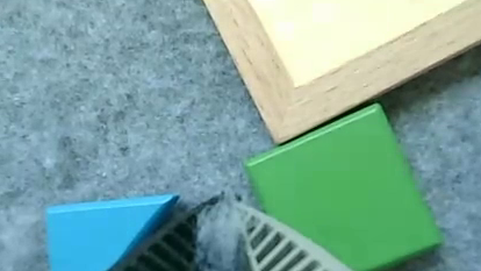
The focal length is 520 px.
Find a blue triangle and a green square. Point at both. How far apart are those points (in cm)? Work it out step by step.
Blue triangle: at (90, 235), depth ≈ 13.0 cm
Green square: at (338, 183), depth ≈ 12.0 cm
Difference in the image plane ≈ 6.1 cm
Depth difference = 13.0 − 12.0 = 1.0 cm
Distance = √(difference in the image plane² + depth difference²) = √(6.1² + 1.0²) = 6.2 cm
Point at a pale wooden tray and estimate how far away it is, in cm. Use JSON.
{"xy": [328, 22], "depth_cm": 12.7}
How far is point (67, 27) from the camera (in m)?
0.144
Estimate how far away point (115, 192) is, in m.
0.139
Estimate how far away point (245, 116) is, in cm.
13.4
